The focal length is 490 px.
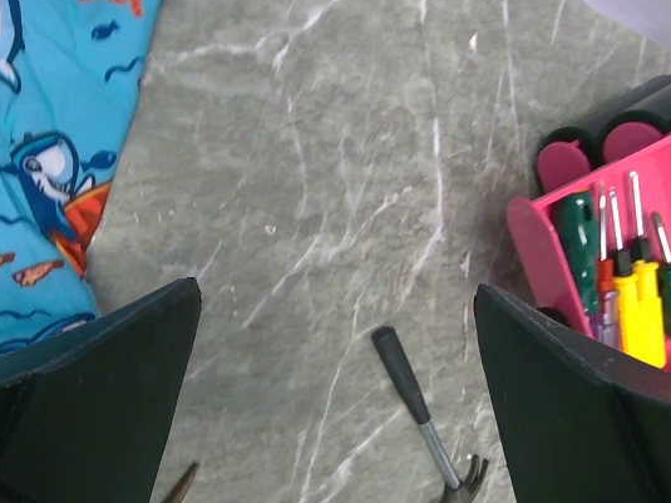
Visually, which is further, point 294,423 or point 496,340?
point 294,423

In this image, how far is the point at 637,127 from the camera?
14.48 inches

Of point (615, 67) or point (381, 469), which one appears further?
point (615, 67)

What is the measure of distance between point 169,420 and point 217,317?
18.8 centimetres

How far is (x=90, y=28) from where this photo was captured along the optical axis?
0.263 meters

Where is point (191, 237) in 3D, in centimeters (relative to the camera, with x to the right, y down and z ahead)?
(-8.9, -0.9, 30.7)

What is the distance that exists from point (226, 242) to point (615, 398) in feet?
0.894

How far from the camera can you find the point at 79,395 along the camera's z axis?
90 mm

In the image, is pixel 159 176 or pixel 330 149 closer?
pixel 159 176

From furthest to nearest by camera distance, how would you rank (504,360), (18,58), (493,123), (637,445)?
(493,123) > (18,58) > (504,360) > (637,445)

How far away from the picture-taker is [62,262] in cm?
25.2

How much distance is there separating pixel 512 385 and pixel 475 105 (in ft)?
1.171

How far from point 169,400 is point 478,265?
0.336 metres

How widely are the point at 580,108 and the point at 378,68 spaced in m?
0.252

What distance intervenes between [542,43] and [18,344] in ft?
1.608

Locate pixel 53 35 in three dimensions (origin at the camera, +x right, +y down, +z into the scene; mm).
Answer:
(-146, -112, 255)

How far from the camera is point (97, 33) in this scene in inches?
10.44

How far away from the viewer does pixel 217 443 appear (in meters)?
0.314

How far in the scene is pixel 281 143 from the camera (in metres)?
0.336

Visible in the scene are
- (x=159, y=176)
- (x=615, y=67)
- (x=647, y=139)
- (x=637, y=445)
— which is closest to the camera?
(x=637, y=445)

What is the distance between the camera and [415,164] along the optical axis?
1.282 ft

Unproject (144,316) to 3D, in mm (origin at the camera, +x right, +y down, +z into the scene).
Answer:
(-44, 15, 115)

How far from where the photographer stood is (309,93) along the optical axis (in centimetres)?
34.7
